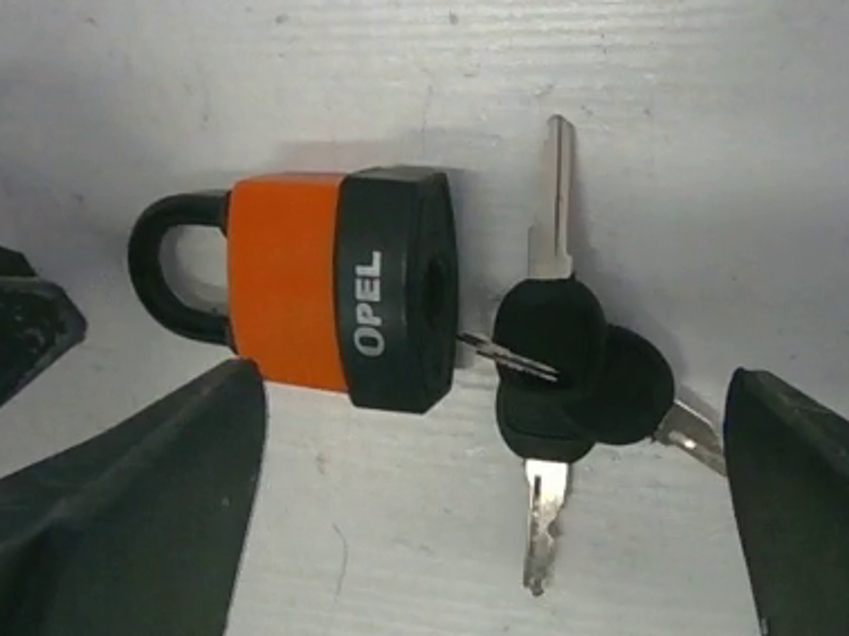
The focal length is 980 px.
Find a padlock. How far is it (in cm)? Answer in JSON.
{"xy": [338, 315], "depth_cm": 18.2}
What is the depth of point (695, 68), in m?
0.180
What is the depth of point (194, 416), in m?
0.117
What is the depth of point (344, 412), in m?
0.215
